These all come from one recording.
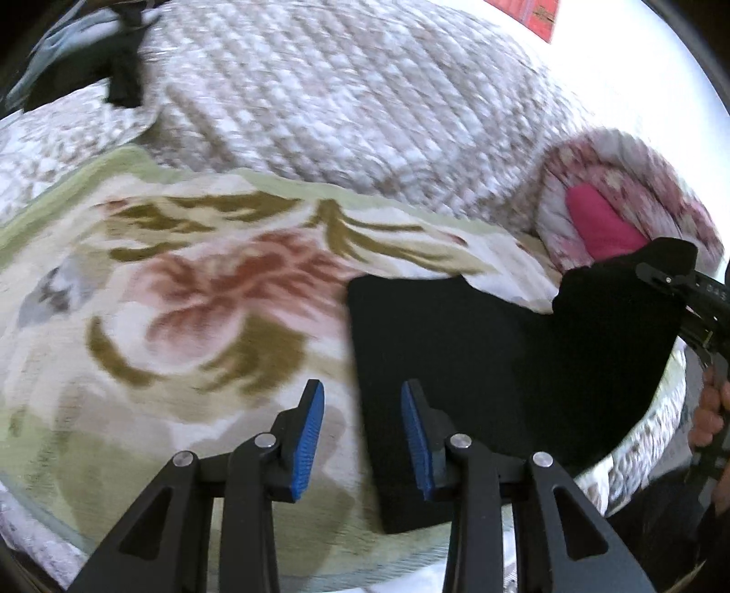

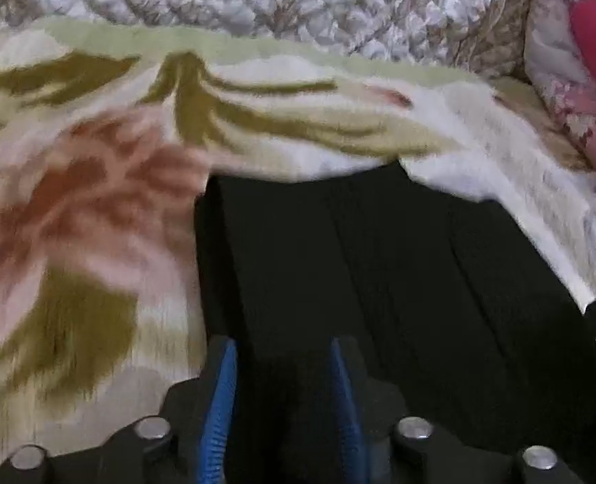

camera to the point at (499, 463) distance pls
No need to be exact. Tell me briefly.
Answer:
Estimated at 70 millimetres.
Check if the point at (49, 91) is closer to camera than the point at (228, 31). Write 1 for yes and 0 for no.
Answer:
1
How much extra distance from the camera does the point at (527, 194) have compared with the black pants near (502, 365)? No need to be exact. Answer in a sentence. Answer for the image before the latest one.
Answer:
My estimate is 306 millimetres.
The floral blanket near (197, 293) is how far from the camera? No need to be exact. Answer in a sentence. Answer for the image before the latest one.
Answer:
It's 210 millimetres away.
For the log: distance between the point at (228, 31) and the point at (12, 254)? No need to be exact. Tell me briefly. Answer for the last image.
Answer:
About 354 millimetres, straight-line.
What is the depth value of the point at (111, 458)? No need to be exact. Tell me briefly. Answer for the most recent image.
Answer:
Maybe 65 millimetres.
